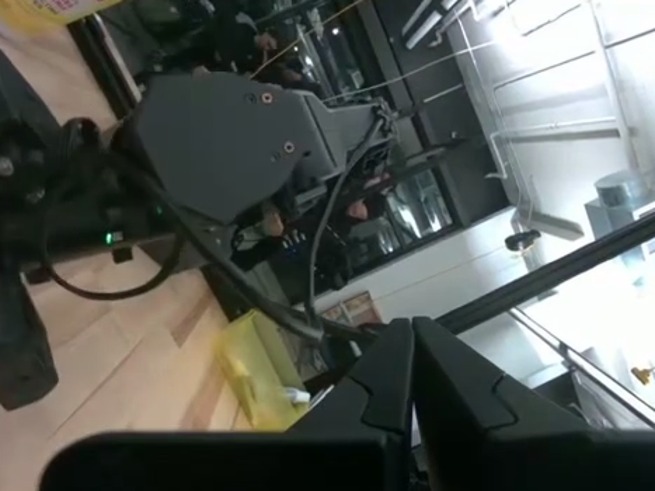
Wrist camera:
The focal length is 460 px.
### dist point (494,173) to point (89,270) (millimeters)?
5236 millimeters

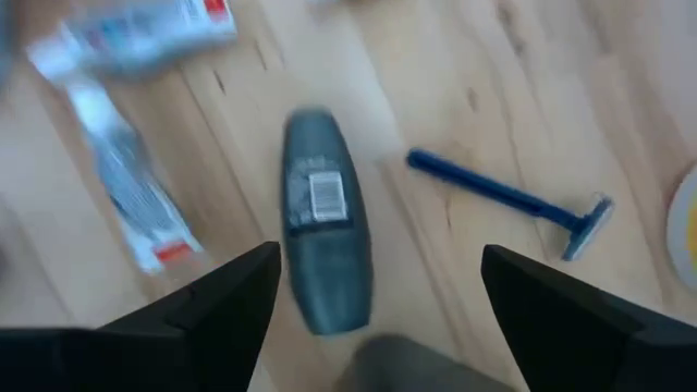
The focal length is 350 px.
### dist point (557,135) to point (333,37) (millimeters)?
140 millimeters

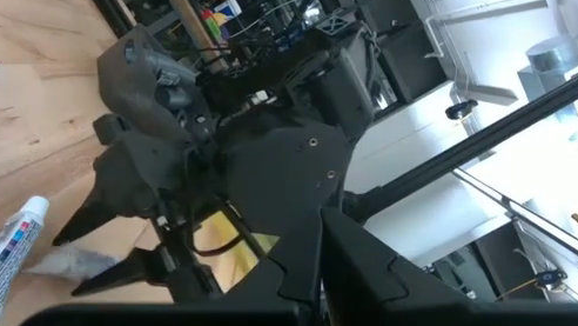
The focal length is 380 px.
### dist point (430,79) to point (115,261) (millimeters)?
5228 millimeters

